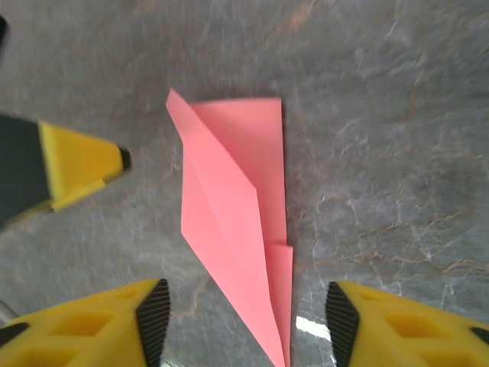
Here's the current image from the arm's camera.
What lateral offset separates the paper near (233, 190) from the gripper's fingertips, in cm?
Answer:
0.9 left
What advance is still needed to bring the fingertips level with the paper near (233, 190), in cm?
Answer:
9.3
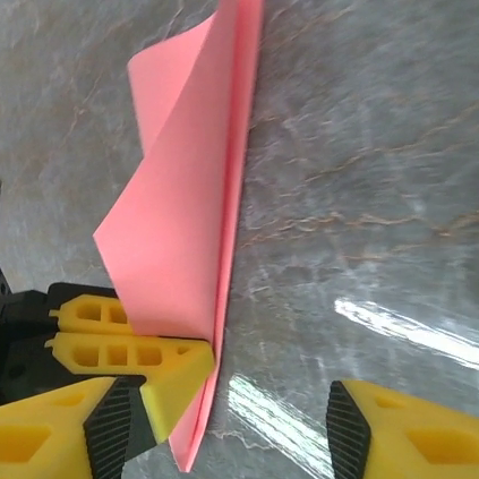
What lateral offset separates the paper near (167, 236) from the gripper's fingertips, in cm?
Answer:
2.1 left
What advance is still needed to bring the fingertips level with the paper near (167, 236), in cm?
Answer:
6.7
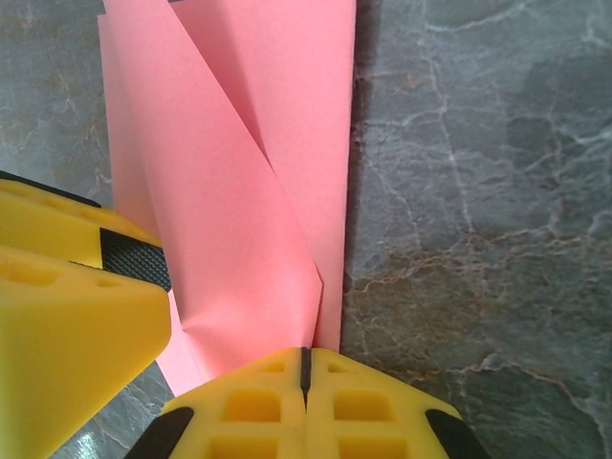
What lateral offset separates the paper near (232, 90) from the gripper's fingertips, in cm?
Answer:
1.8 left
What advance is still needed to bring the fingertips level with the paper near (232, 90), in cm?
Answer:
2.2
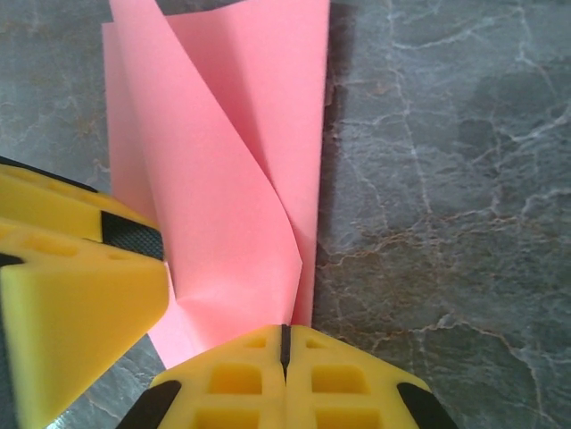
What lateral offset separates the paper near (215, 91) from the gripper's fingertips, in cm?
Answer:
2.0 left
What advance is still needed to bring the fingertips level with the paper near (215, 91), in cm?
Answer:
2.8
